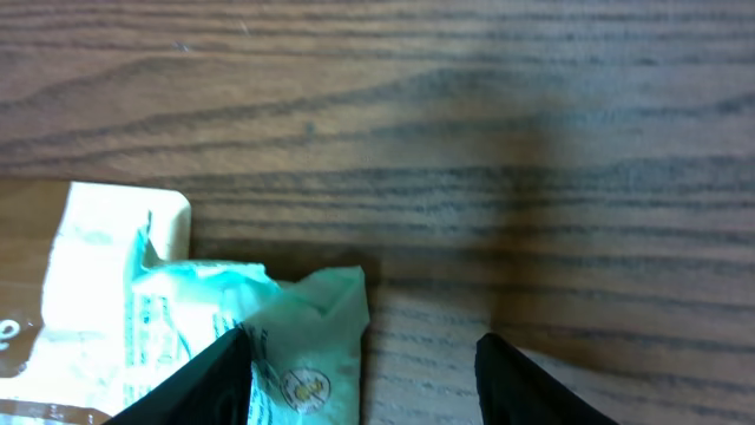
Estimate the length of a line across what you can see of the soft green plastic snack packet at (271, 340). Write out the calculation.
Actual span: about 6.7 cm
Edge pixels: (126, 316), (360, 355)
Apparent span = sqrt((360 - 126)^2 + (355 - 316)^2) = 237 px
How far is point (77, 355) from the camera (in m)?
0.126
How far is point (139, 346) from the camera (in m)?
0.107
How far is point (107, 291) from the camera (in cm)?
12.8
